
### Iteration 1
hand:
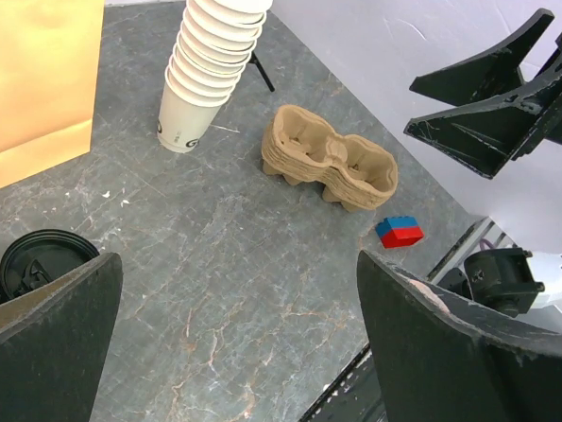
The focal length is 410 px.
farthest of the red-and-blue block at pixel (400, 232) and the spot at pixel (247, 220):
The red-and-blue block at pixel (400, 232).

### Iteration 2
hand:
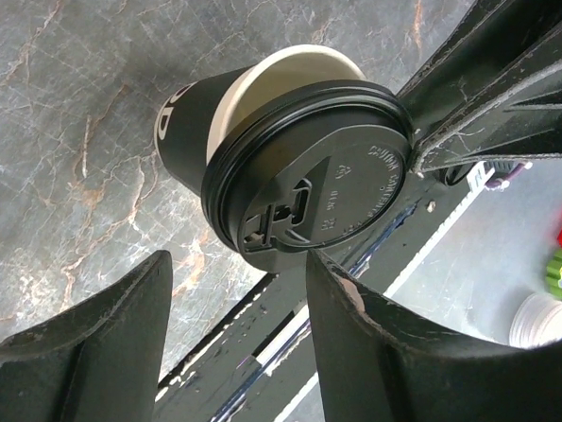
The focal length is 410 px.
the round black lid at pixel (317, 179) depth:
14.9 centimeters.

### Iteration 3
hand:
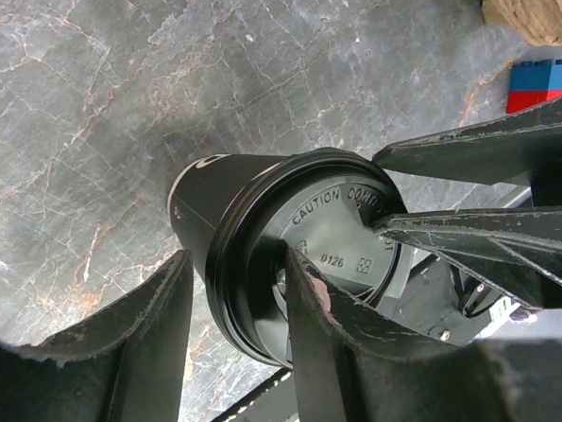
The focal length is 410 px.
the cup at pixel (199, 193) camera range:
18.5 centimeters.
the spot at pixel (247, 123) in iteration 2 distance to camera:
13.9 centimeters.

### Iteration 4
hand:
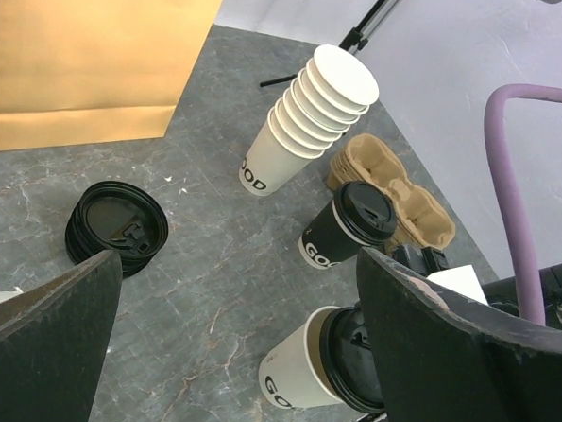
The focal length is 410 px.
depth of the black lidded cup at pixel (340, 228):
50.2 centimeters.
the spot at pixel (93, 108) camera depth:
43.9 centimeters.

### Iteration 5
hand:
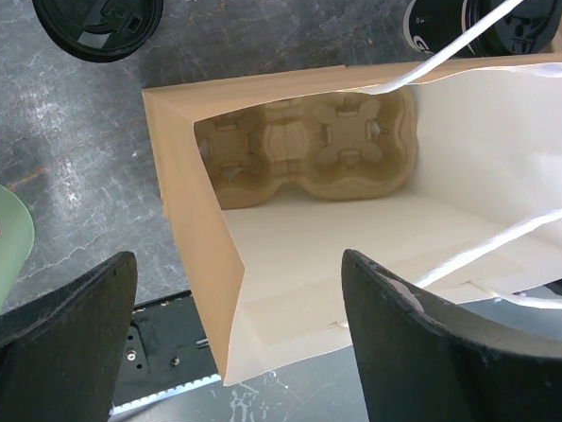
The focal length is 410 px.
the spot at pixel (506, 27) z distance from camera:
34.7 centimeters.

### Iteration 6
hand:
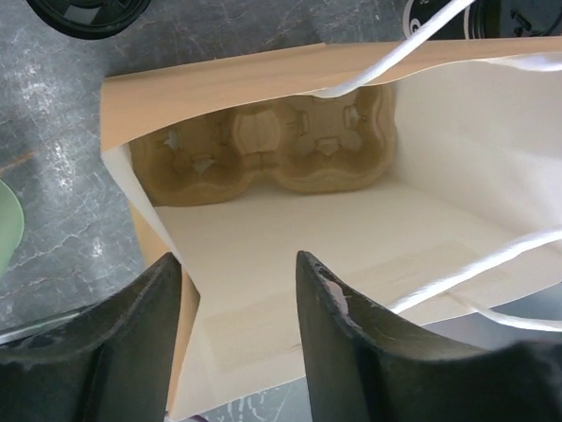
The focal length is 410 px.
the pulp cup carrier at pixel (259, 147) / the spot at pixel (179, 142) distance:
7.9 centimeters.
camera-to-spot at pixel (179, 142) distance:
37.2 centimeters.
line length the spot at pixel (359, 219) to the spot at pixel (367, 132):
8.8 centimeters.
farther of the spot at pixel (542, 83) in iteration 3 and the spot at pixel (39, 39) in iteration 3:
The spot at pixel (542, 83) in iteration 3.
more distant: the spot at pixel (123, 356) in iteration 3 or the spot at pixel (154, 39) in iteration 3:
The spot at pixel (154, 39) in iteration 3.
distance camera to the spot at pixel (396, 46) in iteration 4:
98.1 centimeters.
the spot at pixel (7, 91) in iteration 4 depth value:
35.9 centimeters.
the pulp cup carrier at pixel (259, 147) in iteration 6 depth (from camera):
35.4 centimeters.
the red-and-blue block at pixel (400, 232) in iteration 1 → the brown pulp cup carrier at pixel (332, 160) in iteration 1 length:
16.4 centimeters.
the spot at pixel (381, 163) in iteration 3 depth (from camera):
16.7 centimeters.
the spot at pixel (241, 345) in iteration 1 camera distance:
47.6 centimeters.
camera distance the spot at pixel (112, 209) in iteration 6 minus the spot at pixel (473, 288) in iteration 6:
13.4 centimeters.
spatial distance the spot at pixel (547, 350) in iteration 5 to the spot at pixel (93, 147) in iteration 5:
37.9 centimeters.
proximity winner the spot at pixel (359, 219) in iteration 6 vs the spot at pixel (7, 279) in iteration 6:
The spot at pixel (359, 219) in iteration 6.
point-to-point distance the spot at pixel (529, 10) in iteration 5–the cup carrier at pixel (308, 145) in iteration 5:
21.0 centimeters.
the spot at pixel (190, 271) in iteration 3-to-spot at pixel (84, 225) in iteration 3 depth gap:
8.8 centimeters.
